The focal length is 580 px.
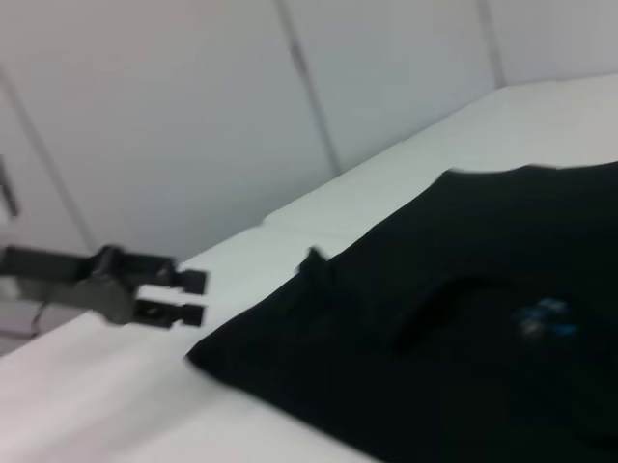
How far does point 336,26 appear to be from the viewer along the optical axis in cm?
89.9

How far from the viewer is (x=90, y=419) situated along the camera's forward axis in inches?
18.72

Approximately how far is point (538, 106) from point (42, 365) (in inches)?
29.97

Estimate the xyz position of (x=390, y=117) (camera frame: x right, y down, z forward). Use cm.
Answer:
(12.6, -19.4, 97.6)

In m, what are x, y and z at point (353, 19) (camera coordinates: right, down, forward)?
(0.061, -0.331, 0.911)

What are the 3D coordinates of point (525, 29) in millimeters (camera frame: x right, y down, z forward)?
(354, -343, 990)

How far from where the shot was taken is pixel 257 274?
0.648 m

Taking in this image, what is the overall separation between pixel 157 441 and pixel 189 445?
0.099 ft

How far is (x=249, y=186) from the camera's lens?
885 mm

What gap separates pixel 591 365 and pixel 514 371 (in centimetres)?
4.4

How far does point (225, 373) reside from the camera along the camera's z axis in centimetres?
46.7

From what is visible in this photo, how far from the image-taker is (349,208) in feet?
2.479

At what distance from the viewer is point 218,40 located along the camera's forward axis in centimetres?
82.1

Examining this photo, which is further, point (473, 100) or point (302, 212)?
point (473, 100)

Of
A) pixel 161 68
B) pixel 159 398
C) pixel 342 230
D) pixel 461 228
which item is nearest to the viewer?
pixel 159 398

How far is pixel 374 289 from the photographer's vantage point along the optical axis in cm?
51.9

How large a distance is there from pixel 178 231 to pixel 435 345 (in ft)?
1.748

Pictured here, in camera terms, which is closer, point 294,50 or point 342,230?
point 342,230

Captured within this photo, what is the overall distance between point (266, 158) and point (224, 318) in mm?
376

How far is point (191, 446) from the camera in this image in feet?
1.305

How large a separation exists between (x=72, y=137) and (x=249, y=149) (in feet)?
0.791

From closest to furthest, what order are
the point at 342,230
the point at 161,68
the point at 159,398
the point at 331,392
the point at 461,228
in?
the point at 331,392 < the point at 159,398 < the point at 461,228 < the point at 342,230 < the point at 161,68

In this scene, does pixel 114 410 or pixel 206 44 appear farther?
pixel 206 44
